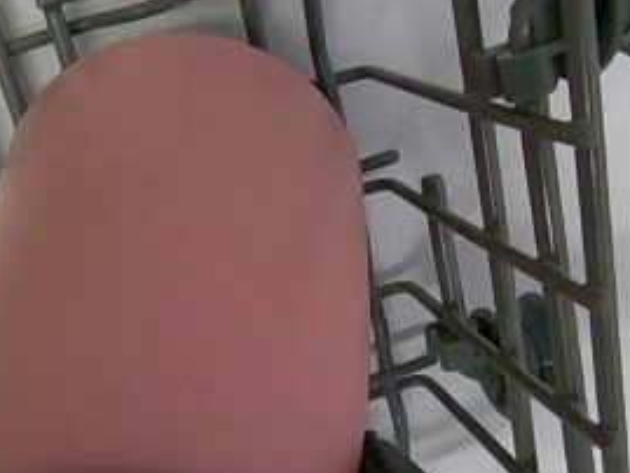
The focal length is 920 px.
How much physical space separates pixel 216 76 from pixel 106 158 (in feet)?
0.078

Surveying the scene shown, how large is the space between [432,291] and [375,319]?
0.058 ft

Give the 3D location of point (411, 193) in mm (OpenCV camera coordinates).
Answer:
(23, -10, 235)

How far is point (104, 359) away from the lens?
4.18 inches

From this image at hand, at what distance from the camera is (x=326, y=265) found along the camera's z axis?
0.128m

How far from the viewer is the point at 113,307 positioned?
111 millimetres

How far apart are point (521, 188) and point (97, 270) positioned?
0.546 feet

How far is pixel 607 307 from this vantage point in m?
0.161

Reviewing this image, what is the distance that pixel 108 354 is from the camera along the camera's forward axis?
0.107 m

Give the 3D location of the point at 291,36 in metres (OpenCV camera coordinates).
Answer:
(-0.006, -0.047, 0.224)

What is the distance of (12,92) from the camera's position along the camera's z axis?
202 millimetres

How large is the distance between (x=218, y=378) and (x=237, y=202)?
1.06 inches

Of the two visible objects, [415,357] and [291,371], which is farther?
[415,357]

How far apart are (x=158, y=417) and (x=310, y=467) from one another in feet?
0.067

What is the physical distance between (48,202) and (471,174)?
149mm

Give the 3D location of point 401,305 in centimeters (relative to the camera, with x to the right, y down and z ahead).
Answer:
(2.3, 1.9, 25.2)

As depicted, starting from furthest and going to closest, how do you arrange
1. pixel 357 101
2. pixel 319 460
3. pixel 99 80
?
1. pixel 357 101
2. pixel 99 80
3. pixel 319 460

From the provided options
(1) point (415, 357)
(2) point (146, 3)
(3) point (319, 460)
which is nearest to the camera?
(3) point (319, 460)

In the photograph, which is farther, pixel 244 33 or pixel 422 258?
pixel 422 258

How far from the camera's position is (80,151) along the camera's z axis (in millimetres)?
129

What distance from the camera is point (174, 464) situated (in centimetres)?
10.1

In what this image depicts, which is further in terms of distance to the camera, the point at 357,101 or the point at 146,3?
the point at 357,101

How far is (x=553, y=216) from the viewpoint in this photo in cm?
17.0
